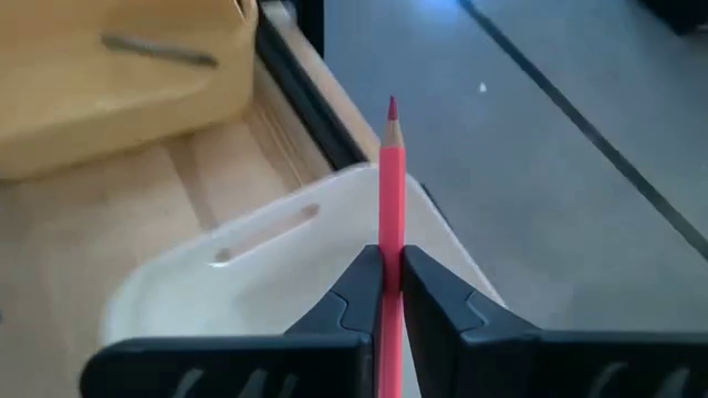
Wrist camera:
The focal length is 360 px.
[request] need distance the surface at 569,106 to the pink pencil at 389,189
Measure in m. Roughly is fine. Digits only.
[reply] 1.70
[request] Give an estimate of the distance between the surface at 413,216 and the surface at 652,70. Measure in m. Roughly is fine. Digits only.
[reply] 2.11
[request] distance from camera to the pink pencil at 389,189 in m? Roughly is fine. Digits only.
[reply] 0.10
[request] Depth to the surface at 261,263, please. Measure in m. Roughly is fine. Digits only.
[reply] 0.18
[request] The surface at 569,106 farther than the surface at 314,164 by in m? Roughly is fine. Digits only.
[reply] 1.25
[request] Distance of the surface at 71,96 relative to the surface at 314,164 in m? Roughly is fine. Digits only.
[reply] 0.18
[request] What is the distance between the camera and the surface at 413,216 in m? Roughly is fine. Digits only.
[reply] 0.18
